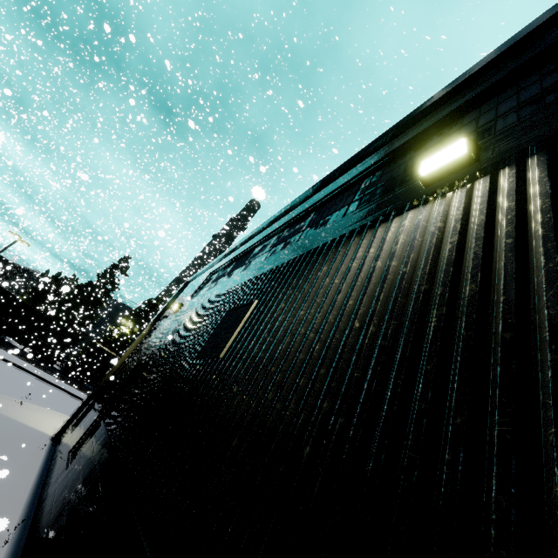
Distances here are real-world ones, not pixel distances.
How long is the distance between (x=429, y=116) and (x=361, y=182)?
1345mm

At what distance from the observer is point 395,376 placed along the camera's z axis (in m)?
1.57

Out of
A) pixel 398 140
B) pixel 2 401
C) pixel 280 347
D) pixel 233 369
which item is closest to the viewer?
pixel 280 347

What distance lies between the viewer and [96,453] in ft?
16.4

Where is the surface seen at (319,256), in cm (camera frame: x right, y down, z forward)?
(53, -29, 364)

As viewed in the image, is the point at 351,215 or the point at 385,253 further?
the point at 351,215

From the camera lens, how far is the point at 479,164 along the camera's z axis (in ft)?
7.85

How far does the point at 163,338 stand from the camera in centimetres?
823

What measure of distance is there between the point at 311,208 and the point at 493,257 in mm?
4695

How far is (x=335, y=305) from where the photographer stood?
8.34 ft

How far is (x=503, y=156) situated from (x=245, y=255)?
7.03 m

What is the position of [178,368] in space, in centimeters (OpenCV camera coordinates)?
(-177, 157, 491)

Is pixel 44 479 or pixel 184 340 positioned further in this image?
pixel 44 479

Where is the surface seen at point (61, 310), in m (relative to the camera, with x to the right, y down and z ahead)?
(-33.26, 4.87, 42.66)

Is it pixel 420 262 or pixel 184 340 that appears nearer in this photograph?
pixel 420 262

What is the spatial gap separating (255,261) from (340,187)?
107 inches

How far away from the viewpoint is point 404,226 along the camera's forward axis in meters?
2.61

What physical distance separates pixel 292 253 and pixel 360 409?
128 inches

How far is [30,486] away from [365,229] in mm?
8872

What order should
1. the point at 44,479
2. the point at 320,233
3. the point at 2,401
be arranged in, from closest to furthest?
the point at 320,233 < the point at 44,479 < the point at 2,401

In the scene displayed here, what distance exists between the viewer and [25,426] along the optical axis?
378 inches

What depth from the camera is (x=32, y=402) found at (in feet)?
48.7

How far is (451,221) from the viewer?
84.7 inches
